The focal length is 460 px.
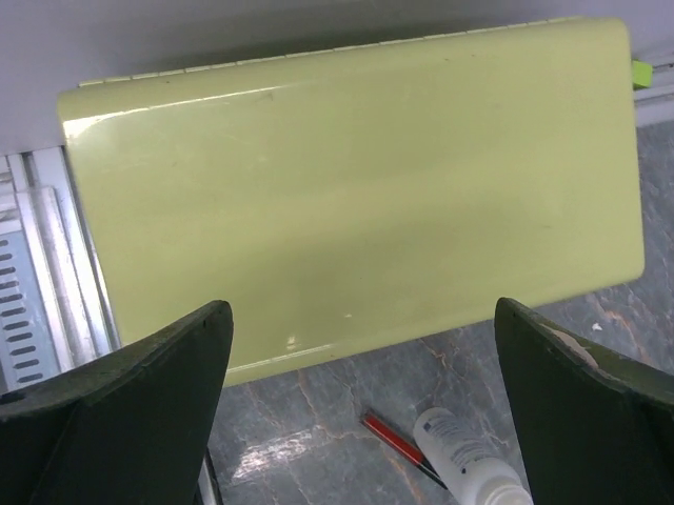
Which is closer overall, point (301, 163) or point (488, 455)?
point (301, 163)

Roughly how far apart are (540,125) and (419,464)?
310mm

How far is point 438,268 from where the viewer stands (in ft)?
0.746

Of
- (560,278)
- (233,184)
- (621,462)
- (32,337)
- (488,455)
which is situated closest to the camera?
(621,462)

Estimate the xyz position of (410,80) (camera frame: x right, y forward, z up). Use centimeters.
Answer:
(3.5, 21.3, 8.2)

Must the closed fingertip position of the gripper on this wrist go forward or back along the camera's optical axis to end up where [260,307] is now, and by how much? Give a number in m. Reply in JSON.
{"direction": "forward", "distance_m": 0.068}

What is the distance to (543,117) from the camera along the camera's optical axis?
0.736ft

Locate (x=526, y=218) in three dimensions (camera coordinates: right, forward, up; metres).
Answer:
(0.098, 0.230, 0.018)

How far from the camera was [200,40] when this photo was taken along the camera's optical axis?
264 millimetres

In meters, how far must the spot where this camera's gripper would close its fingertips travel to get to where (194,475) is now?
0.066

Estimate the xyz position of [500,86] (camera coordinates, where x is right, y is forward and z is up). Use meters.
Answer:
(0.081, 0.220, 0.082)

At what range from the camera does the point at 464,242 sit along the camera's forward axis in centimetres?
22.7

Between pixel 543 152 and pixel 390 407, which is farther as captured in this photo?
pixel 390 407

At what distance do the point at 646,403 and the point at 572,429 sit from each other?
0.027 meters

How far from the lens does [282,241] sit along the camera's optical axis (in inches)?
8.42

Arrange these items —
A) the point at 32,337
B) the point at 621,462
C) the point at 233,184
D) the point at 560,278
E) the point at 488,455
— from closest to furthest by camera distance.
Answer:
the point at 621,462
the point at 233,184
the point at 560,278
the point at 488,455
the point at 32,337

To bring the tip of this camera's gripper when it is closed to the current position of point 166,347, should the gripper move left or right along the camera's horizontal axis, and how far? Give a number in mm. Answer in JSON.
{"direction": "left", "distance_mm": 46}

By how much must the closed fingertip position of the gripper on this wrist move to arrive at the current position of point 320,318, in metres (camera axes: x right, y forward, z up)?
(-0.016, 0.073, -0.013)

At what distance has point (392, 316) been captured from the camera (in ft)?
0.749

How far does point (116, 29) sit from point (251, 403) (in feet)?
0.958

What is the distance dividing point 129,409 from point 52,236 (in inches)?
13.74

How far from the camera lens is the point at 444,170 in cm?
22.0

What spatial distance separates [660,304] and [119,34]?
514 millimetres

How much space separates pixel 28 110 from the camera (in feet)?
1.002

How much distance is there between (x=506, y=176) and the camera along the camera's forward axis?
0.225 m

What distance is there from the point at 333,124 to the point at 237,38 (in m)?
0.106

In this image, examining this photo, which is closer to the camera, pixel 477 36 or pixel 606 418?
pixel 606 418
